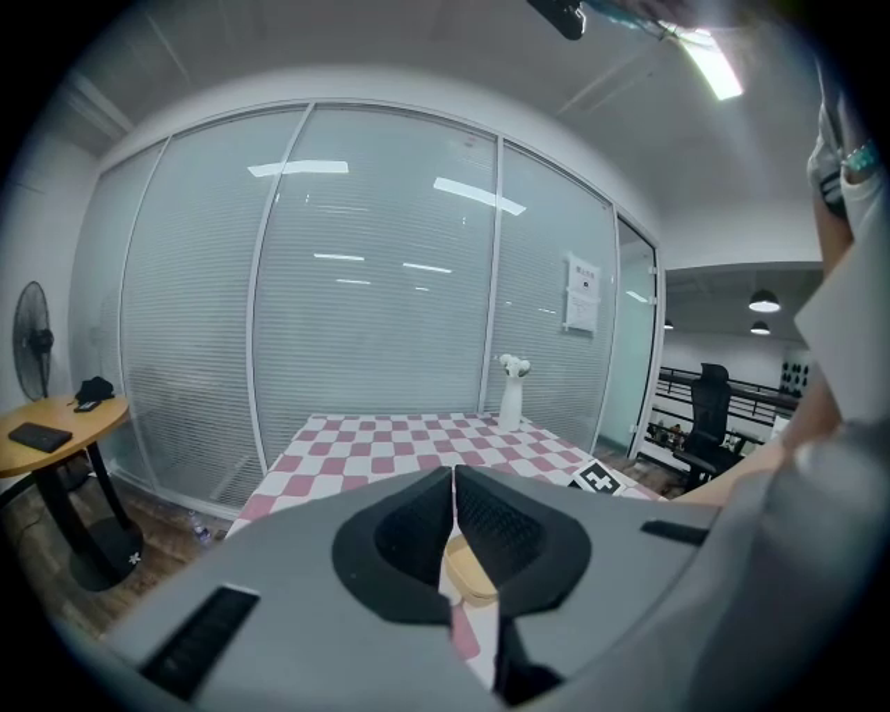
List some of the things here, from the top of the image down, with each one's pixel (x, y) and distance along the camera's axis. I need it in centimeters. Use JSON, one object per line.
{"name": "white paper notice", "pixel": [583, 288], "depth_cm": 117.7}
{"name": "white vase", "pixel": [512, 398], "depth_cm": 83.0}

